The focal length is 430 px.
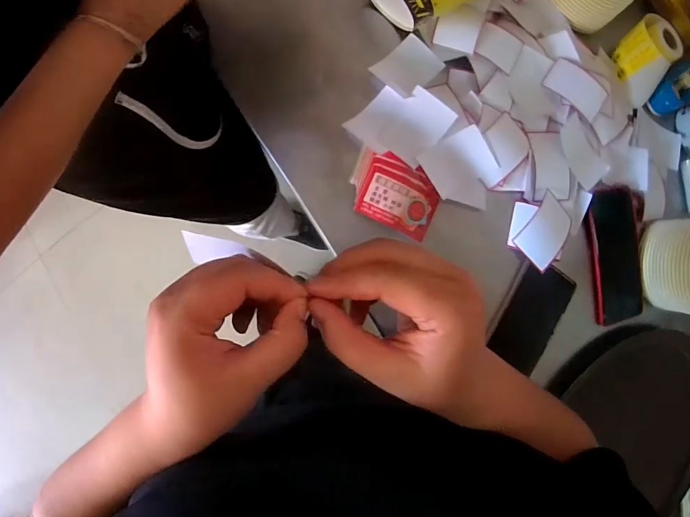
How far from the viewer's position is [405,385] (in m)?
0.220

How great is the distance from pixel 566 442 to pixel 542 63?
43.8cm

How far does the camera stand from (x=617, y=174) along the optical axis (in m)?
0.464

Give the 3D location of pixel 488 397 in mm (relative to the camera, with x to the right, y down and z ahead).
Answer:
(89, 81, 241)

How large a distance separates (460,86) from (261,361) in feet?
1.315

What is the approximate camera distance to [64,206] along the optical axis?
1386mm

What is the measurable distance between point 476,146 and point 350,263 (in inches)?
11.41

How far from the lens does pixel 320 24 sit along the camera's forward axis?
48.6 cm

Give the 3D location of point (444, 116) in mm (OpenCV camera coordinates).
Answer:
(111, -150, 438)

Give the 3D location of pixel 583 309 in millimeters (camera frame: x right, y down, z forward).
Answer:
(300, 59, 476)

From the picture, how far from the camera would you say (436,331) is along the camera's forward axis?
0.673 ft

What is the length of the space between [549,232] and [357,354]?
1.146ft

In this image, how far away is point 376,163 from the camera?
1.482ft

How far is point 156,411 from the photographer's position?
0.200 metres

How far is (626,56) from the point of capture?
0.433m

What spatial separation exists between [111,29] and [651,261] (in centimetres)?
64.0

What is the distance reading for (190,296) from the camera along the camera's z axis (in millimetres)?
192
